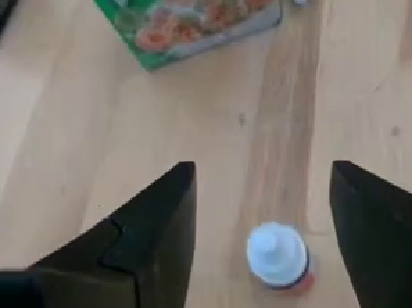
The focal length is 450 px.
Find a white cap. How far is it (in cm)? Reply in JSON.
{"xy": [278, 257], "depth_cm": 13.1}
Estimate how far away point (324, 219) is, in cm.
16.9
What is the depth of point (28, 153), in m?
0.22
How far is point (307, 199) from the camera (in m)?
0.17
